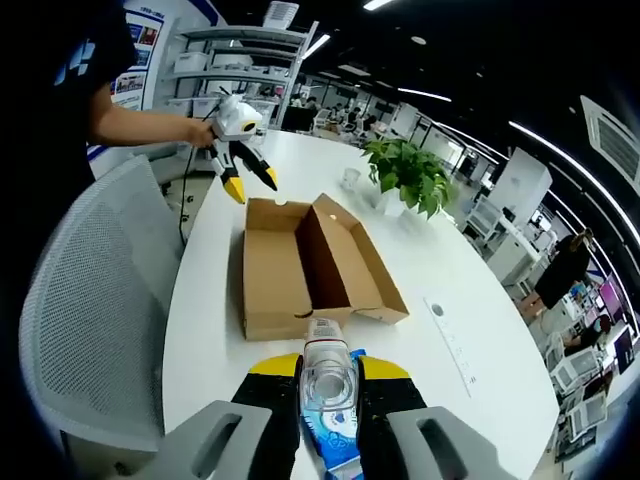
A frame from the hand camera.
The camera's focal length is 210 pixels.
1. Please identify which of the box at <300, 265> and the spot at pixel <256, 298> is nearest the camera.
spot at pixel <256, 298>
2. camera-to-plant at <410, 175> minus camera-to-pack at <342, 428> in centimetres? Number only.
42.7
3. Can you tell how far the spot at pixel <467, 153> is from the camera in centimetres? Number only.
460.8
4. how far between the box at <300, 265> and the pack at <342, 428>
I need it in centimetres. Number only.
33.2
5. Is the spot at pixel <332, 227> farther from the camera than the spot at pixel <381, 219>? (Y/N)
N
6. Give me the depth of the spot at pixel <211, 213>. I need it in centimetres. Number only.
49.1
7. Given the spot at pixel <244, 160> and the spot at pixel <241, 404>, return the one closer to the camera.
spot at pixel <241, 404>
8. Give the 3D distance separating the spot at pixel <381, 219> and the spot at pixel <467, 153>. I need it in centimetres. Number only.
611.0
